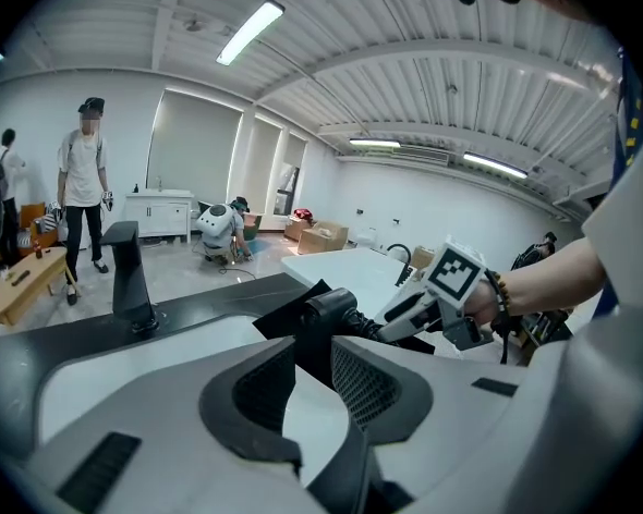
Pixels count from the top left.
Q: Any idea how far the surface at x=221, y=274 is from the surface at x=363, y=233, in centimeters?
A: Estimated: 378.9 cm.
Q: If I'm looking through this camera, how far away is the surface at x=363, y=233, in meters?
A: Close to 4.582 m.
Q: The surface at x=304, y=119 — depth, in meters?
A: Somewhere near 3.244 m.
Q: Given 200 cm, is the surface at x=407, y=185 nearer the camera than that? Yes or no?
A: no
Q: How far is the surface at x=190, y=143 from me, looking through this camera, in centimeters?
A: Somewhere near 202.1 cm.
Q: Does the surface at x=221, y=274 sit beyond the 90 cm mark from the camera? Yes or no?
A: yes
